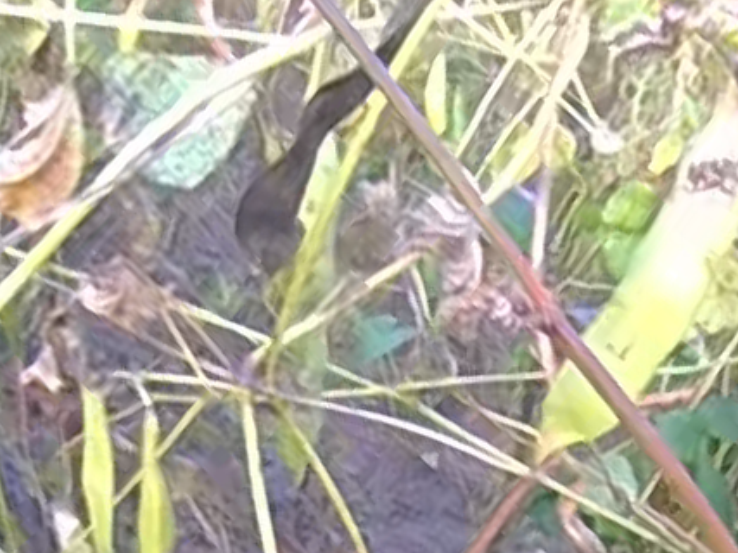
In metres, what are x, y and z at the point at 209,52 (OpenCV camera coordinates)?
(-0.067, -0.093, 0.492)

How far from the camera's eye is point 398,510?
2868 mm

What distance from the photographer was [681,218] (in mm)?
328

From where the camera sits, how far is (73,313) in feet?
1.138

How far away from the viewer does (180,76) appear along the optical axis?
489 mm

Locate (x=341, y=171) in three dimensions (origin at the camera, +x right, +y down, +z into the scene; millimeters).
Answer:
(-9, -32, 368)

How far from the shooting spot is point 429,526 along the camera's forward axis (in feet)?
9.384

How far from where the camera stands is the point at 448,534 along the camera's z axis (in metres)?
2.810

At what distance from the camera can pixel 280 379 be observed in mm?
378

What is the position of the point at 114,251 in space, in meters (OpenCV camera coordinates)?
(-0.111, -0.010, 0.506)

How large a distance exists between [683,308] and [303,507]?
228.6 centimetres

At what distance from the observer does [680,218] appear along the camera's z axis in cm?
32.9

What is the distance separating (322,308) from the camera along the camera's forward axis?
1.251 feet

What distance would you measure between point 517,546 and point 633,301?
204.7 centimetres
